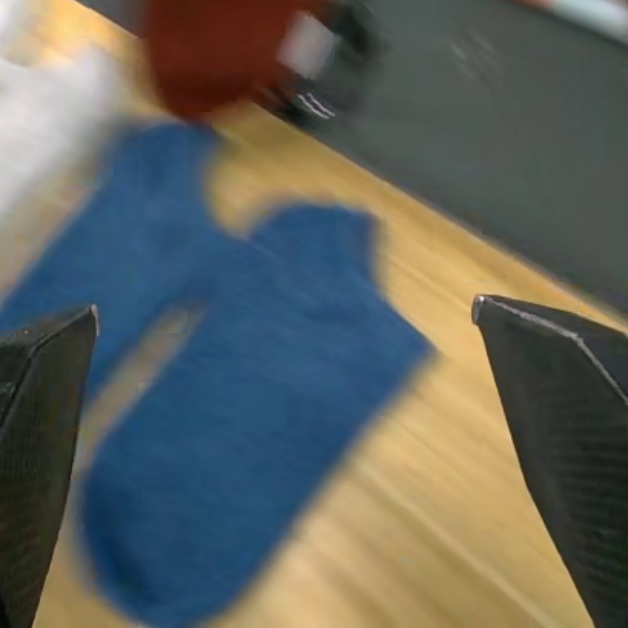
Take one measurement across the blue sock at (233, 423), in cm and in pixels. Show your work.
Real size ≈ 16.3 cm
Endpoints: (103, 592), (370, 247)
Size in the image = √((370 − 103)² + (592 − 247)²) = 436 px
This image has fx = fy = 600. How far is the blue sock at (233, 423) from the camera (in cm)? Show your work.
Depth = focal length × real size ÷ size in the image = 600 × 16.3 ÷ 436 = 22.4 cm
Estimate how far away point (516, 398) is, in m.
0.09
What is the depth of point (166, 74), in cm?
29.0
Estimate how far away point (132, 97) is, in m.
0.32
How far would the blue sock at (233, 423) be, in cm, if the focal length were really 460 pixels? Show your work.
Depth = focal length × real size ÷ size in the image = 460 × 16.3 ÷ 436 = 17.2 cm
